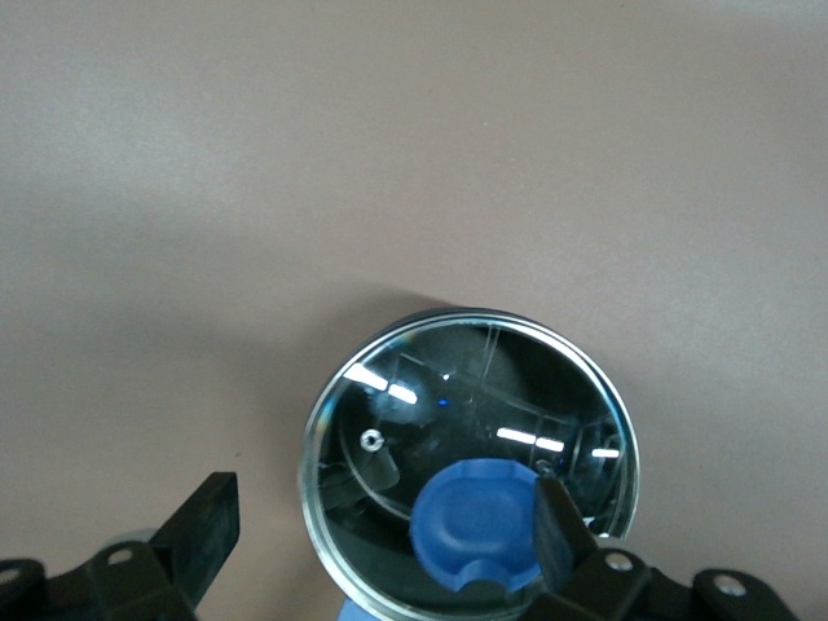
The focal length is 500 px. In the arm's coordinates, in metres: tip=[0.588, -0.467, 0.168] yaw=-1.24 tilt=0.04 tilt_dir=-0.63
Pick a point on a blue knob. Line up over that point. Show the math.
Blue knob: at (472, 525)
Spot straight below the gripper: (393, 410)
Gap right in the image ~ 0.034 m
Gap up in the image ~ -0.028 m
Image right, in the arm's axes = (cos(yaw), sin(yaw)) = (cos(-1.24), sin(-1.24)) = (0.325, -0.946)
Image up, in the arm's axes = (-sin(yaw), cos(yaw)) = (0.946, 0.325)
Move = gap right * image right + gap up * image up = 0.034 * (0.325, -0.946) + (-0.028) * (0.946, 0.325) = (-0.015, -0.041) m
New position = tip + move = (0.588, -0.467) + (-0.015, -0.041) = (0.573, -0.508) m
Length of the move = sqrt((-0.015)**2 + (-0.041)**2) = 0.044 m
Lined up to begin with (within 0.02 m)? 0.044 >= 0.02, so no
